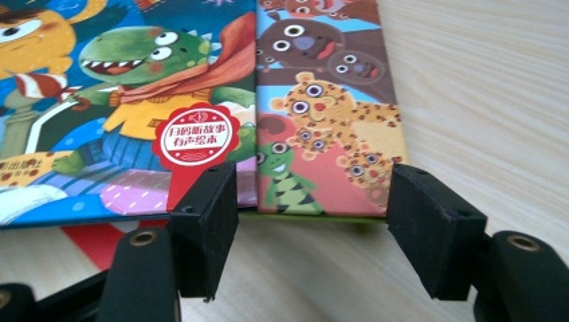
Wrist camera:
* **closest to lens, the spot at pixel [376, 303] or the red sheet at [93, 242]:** The spot at pixel [376, 303]
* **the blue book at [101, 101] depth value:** 4.9 inches
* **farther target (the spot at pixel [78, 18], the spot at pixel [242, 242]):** The spot at pixel [78, 18]
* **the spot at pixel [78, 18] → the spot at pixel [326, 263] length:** 7.8 inches
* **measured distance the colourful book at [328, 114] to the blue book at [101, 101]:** 4.0 inches
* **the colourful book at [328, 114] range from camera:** 5.4 inches
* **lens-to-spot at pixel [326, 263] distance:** 5.2 inches
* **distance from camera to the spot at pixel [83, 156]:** 4.1 inches
